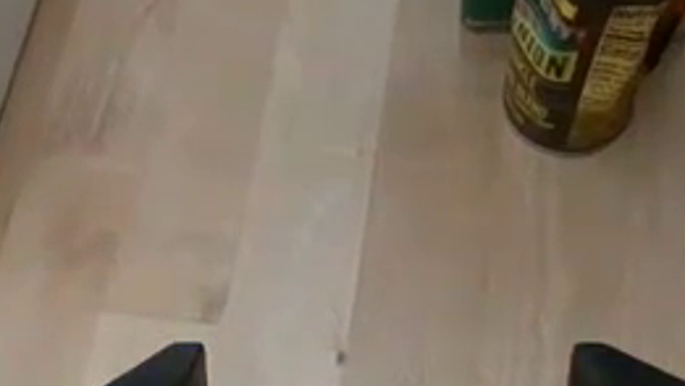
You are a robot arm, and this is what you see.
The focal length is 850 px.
The range from the camera to the spot at pixel (290, 198) is 13.0 inches.
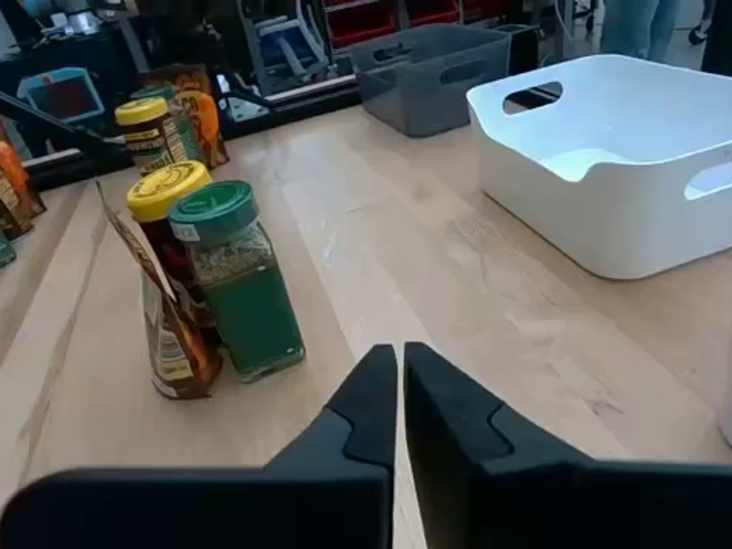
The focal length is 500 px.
The range from the camera to the spot at pixel (84, 244) is 18.9 inches.
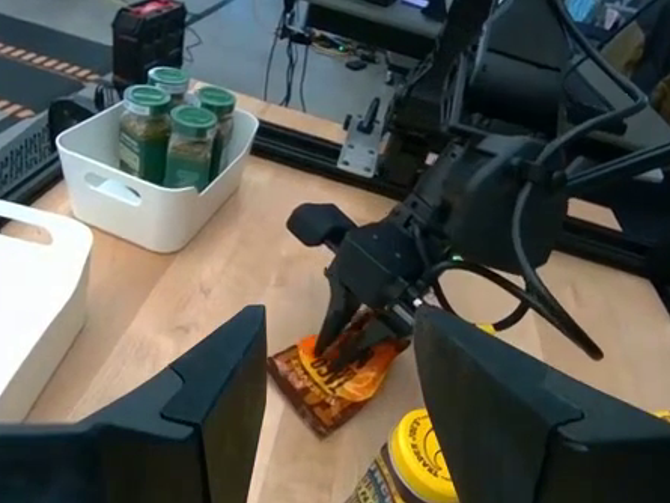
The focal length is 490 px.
The range from the camera to the spot at pixel (484, 71) is 12.9 inches.
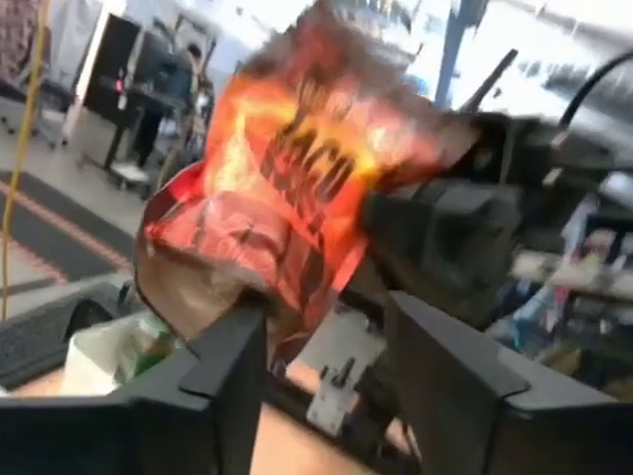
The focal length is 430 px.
The range from the camera to the spot at pixel (260, 301) is 4.0 inches.
